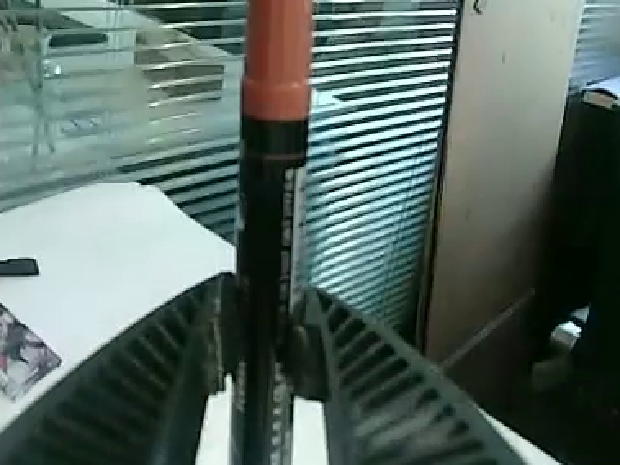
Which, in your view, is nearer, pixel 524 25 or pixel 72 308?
pixel 72 308

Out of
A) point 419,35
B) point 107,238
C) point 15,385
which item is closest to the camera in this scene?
point 15,385

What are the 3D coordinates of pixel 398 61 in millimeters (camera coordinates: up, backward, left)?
(282, -1202, -146)

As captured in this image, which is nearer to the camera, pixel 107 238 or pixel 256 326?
pixel 256 326

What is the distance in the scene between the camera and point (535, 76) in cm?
138.3

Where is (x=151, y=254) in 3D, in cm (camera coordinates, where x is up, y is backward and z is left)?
(-2.1, -71.3, 15.4)

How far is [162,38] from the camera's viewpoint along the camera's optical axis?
0.84m

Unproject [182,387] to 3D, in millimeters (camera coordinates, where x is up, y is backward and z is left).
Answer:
(-22, -107, 18)

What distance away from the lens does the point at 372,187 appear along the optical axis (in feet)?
4.24

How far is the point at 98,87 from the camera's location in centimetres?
80.6

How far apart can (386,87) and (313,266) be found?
0.32 m

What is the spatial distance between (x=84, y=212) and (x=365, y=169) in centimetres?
60.6

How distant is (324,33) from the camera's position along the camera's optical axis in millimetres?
1046

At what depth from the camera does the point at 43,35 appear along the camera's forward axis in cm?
72.9

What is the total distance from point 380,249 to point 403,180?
13.4cm

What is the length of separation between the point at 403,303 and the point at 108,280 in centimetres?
91.3

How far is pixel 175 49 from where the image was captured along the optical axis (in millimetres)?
864

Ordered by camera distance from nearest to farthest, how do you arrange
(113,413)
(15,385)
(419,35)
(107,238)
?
1. (113,413)
2. (15,385)
3. (107,238)
4. (419,35)

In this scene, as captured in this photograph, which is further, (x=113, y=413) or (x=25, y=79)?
(x=25, y=79)

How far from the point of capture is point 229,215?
104.5 cm

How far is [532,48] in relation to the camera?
4.372 ft

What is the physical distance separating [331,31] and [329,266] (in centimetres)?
41.8
